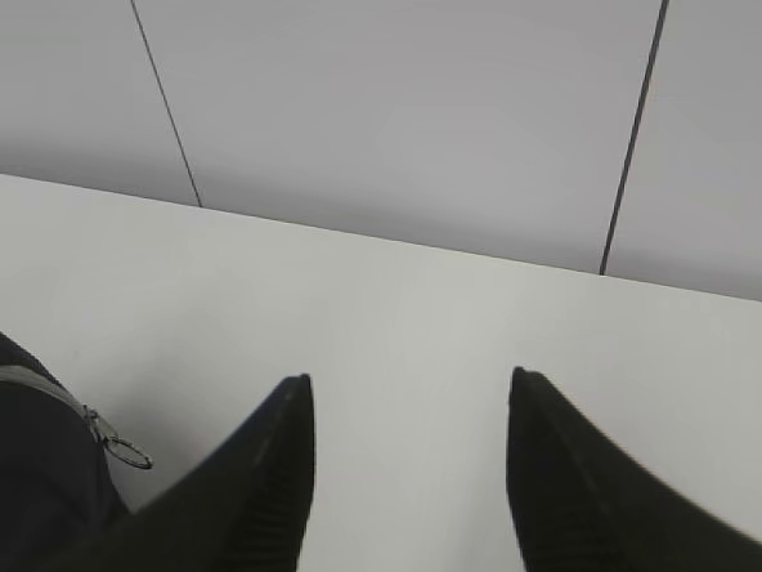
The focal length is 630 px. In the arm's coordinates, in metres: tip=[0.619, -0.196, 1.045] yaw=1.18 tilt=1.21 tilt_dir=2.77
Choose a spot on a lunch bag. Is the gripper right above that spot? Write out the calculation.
Lunch bag: at (39, 451)
Going straight down, the gripper lands: below the picture
Error right in the picture ≈ -0.149 m
Error up in the picture ≈ 0.067 m
Picture right, in the arm's axes = (cos(yaw), sin(yaw)) = (cos(1.18), sin(1.18)) = (0.381, 0.925)
Picture up, in the arm's axes = (-sin(yaw), cos(yaw)) = (-0.925, 0.381)
Move = error right × picture right + error up × picture up = -0.149 × (0.381, 0.925) + 0.067 × (-0.925, 0.381) = (-0.119, -0.112) m
Target = tip + move = (0.619, -0.196) + (-0.119, -0.112) = (0.500, -0.308) m
Length of the move = √((-0.119)² + (-0.112)²) = 0.163 m
Lined up (within 0.02 m)? 0.163 ≥ 0.02, so no
